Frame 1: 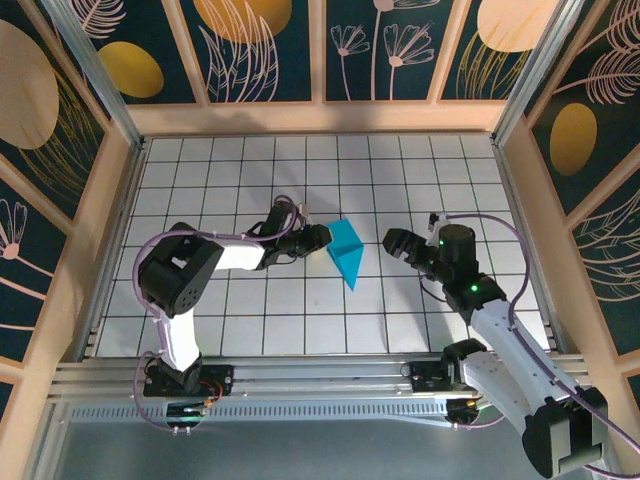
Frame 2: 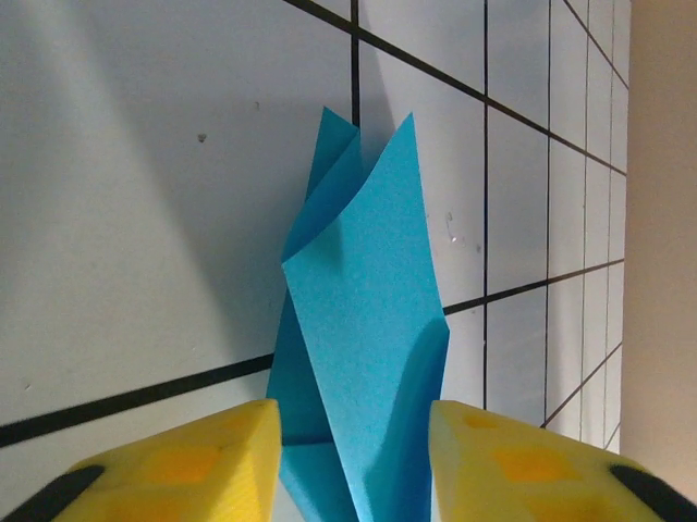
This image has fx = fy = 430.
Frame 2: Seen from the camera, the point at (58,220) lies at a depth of 7.9 centimetres.
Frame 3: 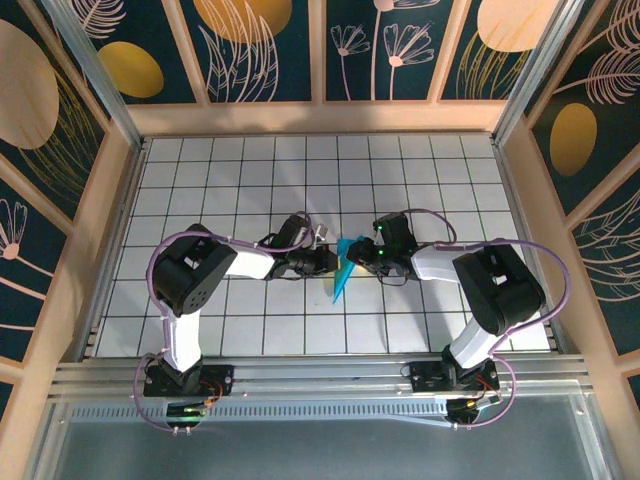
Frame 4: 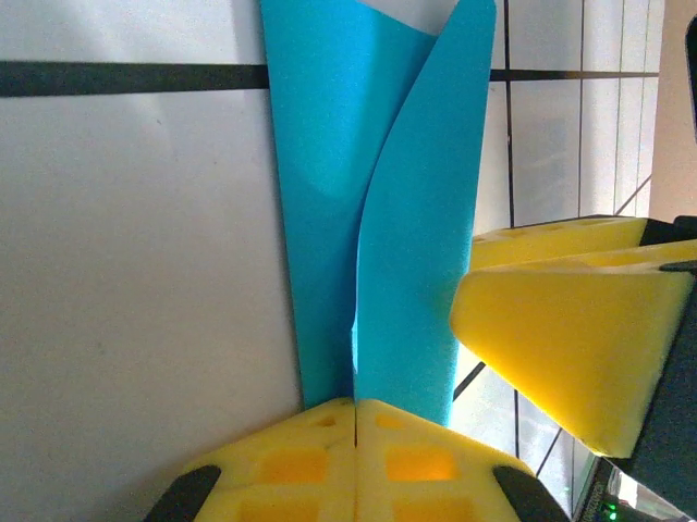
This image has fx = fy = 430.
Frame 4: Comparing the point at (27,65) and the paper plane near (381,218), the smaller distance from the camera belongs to the point at (27,65).
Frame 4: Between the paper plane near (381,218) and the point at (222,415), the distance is 5.1 centimetres.
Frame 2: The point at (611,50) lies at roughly 42.7 centimetres from the camera.
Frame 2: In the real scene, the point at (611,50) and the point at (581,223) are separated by 20.7 centimetres, point to point.
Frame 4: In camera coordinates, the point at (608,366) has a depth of 7.3 centimetres.
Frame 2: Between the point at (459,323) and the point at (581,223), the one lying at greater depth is the point at (581,223).
